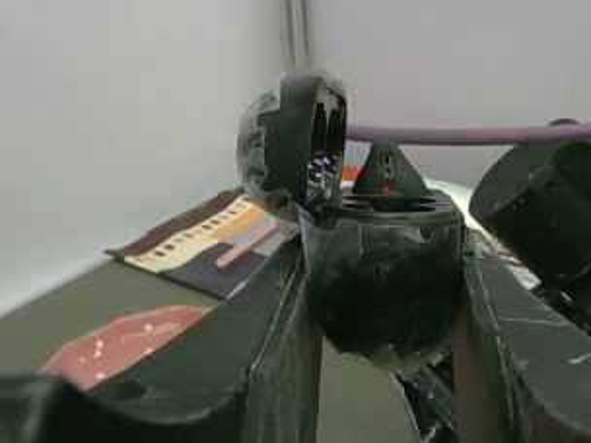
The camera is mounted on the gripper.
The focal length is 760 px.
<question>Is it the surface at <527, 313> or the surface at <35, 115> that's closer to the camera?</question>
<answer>The surface at <527, 313></answer>
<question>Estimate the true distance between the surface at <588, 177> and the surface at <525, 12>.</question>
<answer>Approximately 52.5 centimeters</answer>
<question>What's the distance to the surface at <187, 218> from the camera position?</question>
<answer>Approximately 90.6 centimeters</answer>
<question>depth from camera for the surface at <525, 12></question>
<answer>Approximately 80.0 centimeters</answer>
